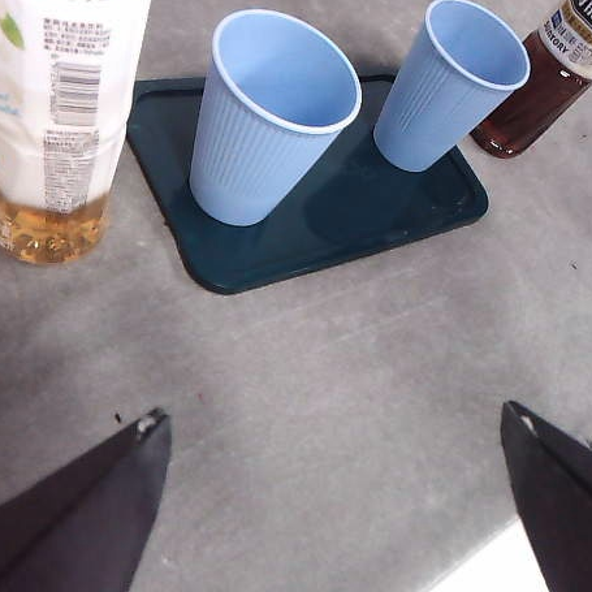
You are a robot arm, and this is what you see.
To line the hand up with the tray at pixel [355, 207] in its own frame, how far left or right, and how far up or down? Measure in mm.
12 right, 31 down
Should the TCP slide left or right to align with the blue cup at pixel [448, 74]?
right
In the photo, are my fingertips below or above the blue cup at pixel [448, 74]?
below
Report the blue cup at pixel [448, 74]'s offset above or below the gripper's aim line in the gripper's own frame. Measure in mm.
61 up
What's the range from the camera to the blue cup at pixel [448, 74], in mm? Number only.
389
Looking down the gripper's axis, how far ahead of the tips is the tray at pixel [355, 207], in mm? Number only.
322
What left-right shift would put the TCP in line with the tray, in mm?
12 right
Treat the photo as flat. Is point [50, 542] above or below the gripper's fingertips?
below
